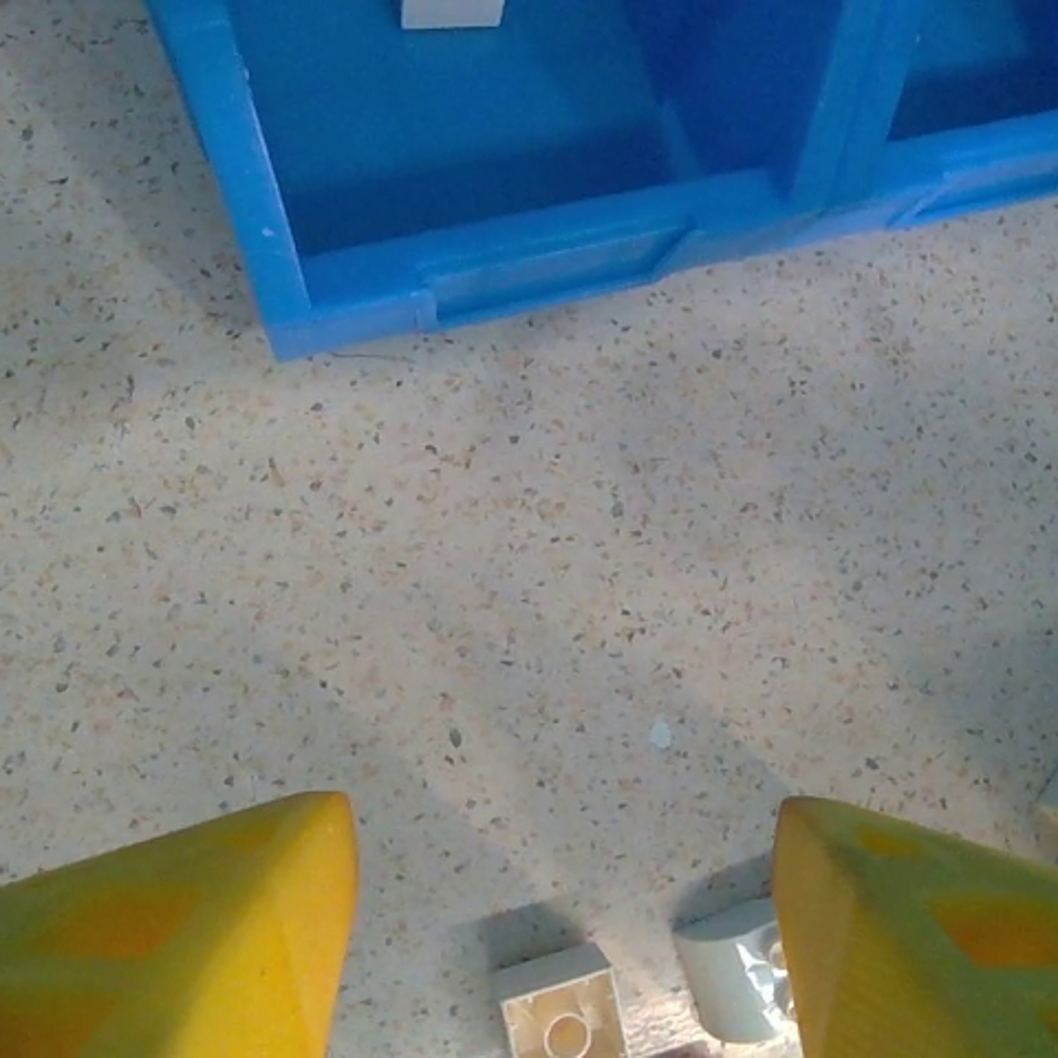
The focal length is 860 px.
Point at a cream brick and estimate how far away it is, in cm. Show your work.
Pixel: (554, 1015)
Edges: (503, 1018), (616, 998)
Apparent size = sqrt((616 - 503)**2 + (1018 - 998)**2) = 115 px
Actual size ~ 3.1 cm
Depth = focal length * actual size / apparent size = 860 * 3.1 / 115 = 23.2 cm
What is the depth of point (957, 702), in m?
0.29
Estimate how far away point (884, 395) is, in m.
0.29
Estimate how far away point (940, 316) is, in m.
0.30
